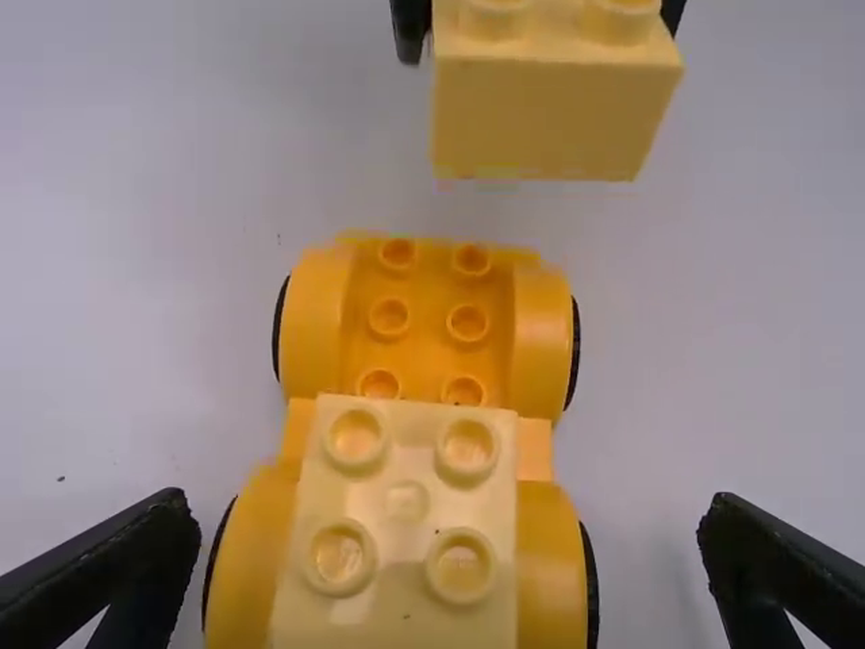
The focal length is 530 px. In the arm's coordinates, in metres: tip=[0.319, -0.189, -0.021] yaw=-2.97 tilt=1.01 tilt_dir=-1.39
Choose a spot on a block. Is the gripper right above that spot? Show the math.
Block: pixel (400, 560)
Where the gripper would land: (446, 521)
Error right in the image ≈ -0.006 m
Error up in the image ≈ -0.010 m
Image right, in the arm's axes = (cos(yaw), sin(yaw)) = (cos(-2.97), sin(-2.97)) = (-0.985, -0.171)
Image up, in the arm's axes = (-sin(yaw), cos(yaw)) = (0.171, -0.985)
Move = error right × image right + error up × image up = -0.006 × (-0.985, -0.171) + (-0.010) × (0.171, -0.985) = (0.004, 0.011) m
Goal = tip + move = (0.319, -0.189) + (0.004, 0.011) = (0.323, -0.178) m
Length of the move = √(0.004² + 0.011²) = 0.012 m
Lined up (within 0.02 m)? 0.012 < 0.02, so yes
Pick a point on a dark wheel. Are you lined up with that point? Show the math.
Dark wheel: pixel (220, 530)
Where the gripper would land: (446, 521)
Error right in the image ≈ -0.036 m
Error up in the image ≈ -0.004 m
Image right, in the arm's axes = (cos(yaw), sin(yaw)) = (cos(-2.97), sin(-2.97)) = (-0.985, -0.171)
Image up, in the arm's axes = (-sin(yaw), cos(yaw)) = (0.171, -0.985)
Move = error right × image right + error up × image up = -0.036 × (-0.985, -0.171) + (-0.004) × (0.171, -0.985) = (0.035, 0.010) m
Goal = tip + move = (0.319, -0.189) + (0.035, 0.010) = (0.354, -0.179) m
Length of the move = √(0.035² + 0.010²) = 0.036 m
Lined up (within 0.02 m)? 0.036 ≥ 0.02, so no
